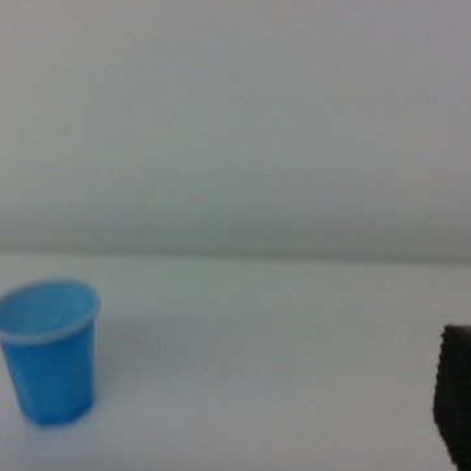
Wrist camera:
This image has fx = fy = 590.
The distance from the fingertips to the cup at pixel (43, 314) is 28.8 centimeters.
